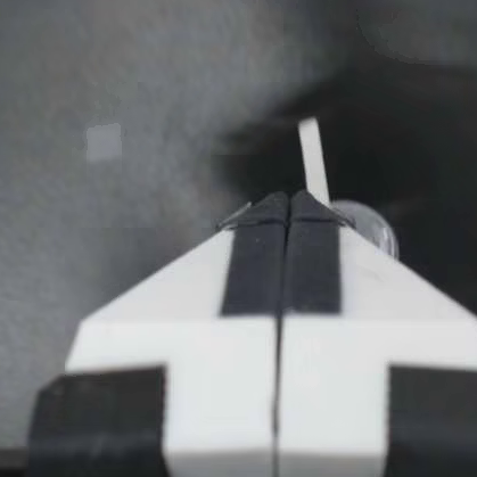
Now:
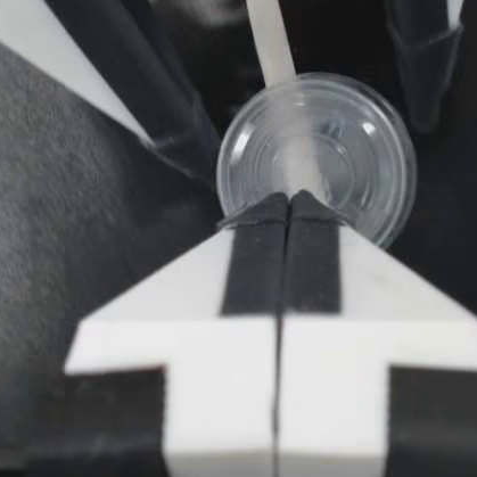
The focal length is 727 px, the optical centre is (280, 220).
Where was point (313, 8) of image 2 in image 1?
[346, 181]
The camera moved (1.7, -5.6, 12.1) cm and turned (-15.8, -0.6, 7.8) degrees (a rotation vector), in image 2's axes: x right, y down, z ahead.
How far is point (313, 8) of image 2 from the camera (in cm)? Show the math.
In image 1: (346, 181)
Lens distortion: small
Corrected for the turn = (346, 181) rotated by (15.8, 0.6, -7.8) degrees = (337, -38)
Disparity in y = -38 - 8 = -46 px
Pixels from centre = -38 - 220 = -258 px
Depth = (focal length · move down - pixels from centre · move ahead) / disparity = (727 · (-5.6) - (-258) · 12.1) / (-46) = (-4071.2 - (-3121.8)) / (-46) = -949.4 / (-46) = 20.6 cm
